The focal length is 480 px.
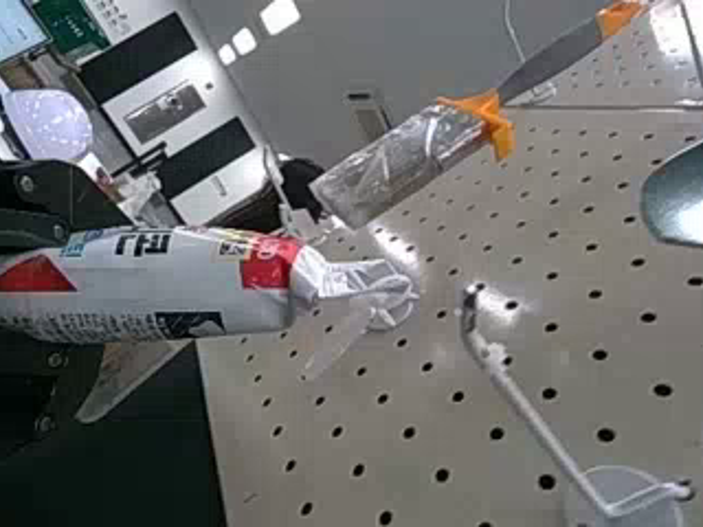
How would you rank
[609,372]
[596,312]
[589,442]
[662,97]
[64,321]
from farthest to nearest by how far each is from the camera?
[662,97] → [596,312] → [609,372] → [589,442] → [64,321]

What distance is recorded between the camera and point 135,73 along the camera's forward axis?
5.149 metres

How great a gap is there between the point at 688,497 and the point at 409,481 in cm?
9.7

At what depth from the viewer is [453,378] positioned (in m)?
0.239

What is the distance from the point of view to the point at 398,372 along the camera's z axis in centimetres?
26.0

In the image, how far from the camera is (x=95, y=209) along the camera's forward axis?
0.129 metres

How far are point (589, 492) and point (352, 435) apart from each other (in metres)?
0.118

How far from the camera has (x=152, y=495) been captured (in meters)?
0.344

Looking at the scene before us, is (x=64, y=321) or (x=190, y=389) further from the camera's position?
(x=190, y=389)

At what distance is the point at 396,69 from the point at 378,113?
2.619 ft

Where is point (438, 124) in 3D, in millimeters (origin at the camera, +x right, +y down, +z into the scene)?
(49, -79, 270)

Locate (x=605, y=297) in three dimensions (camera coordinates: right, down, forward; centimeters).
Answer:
(12.4, 1.7, 23.8)

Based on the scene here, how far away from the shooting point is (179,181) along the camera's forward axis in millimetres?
5912

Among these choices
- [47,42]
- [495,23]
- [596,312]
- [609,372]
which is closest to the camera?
[609,372]

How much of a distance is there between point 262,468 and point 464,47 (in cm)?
284.5

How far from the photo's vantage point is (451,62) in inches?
112.90

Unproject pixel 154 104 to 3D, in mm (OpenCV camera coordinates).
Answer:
(-2254, -1825, 5337)

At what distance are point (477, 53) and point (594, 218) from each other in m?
2.647

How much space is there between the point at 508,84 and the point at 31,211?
0.258 meters

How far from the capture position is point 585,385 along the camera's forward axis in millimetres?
204

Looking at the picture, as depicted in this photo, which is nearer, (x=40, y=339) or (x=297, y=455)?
(x=40, y=339)

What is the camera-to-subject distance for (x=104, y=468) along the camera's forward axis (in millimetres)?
403

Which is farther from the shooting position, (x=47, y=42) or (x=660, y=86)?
(x=47, y=42)
